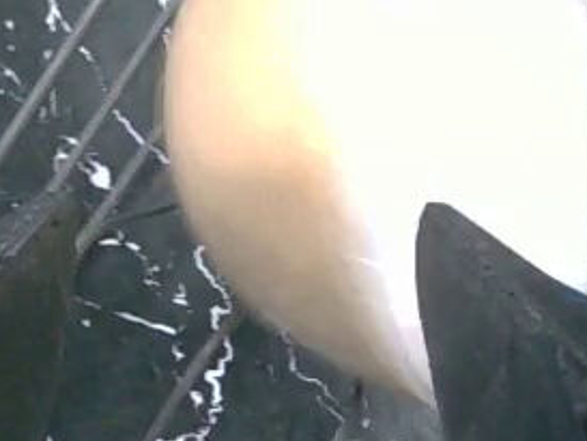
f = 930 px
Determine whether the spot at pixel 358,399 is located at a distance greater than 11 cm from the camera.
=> Yes
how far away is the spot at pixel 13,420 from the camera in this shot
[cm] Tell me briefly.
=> 11.4 cm.
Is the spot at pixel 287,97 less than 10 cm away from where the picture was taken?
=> No
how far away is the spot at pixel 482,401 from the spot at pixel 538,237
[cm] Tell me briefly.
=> Looks like 8.8 cm.
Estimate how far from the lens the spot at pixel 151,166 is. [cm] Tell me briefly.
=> Approximately 26.8 cm.
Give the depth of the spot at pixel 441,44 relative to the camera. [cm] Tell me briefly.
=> Roughly 18.3 cm.
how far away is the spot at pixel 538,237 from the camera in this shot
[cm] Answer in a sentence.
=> It's about 19.2 cm away.
